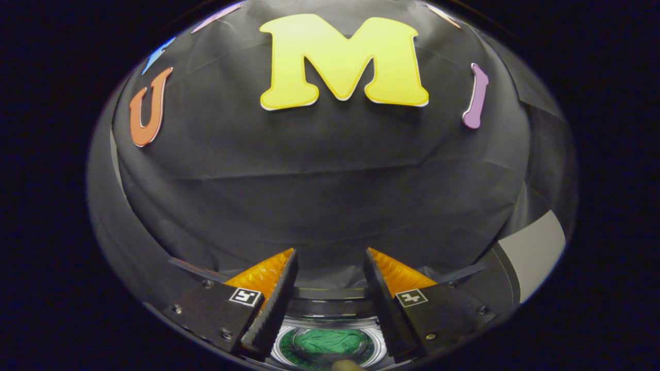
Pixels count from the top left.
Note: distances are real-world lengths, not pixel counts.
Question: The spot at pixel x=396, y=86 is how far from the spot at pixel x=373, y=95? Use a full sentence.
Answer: Measured in 3D, the distance from the spot at pixel x=373, y=95 to the spot at pixel x=396, y=86 is 6.1 centimeters.

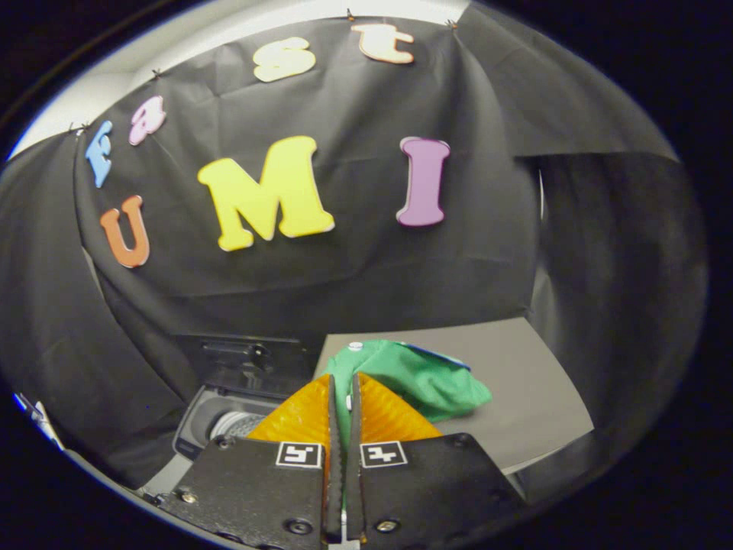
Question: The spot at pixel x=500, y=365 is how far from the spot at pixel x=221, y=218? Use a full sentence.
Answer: Measured in 3D, the distance from the spot at pixel x=221, y=218 to the spot at pixel x=500, y=365 is 75.5 centimeters.

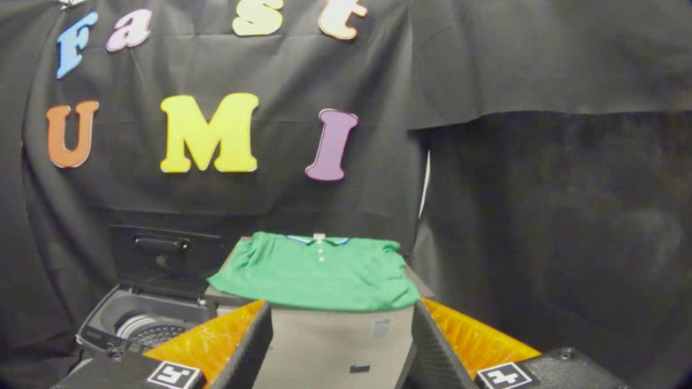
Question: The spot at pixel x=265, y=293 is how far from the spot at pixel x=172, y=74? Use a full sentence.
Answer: Measured in 3D, the distance from the spot at pixel x=172, y=74 to the spot at pixel x=265, y=293 is 92.4 centimeters.

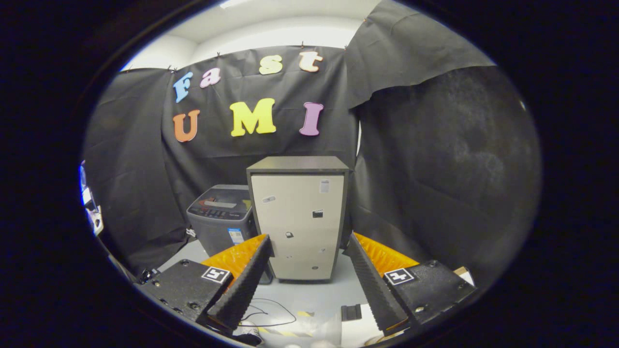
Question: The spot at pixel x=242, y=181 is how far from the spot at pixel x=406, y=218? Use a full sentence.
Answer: Measured in 3D, the distance from the spot at pixel x=406, y=218 to the spot at pixel x=242, y=181 is 115.7 centimeters.

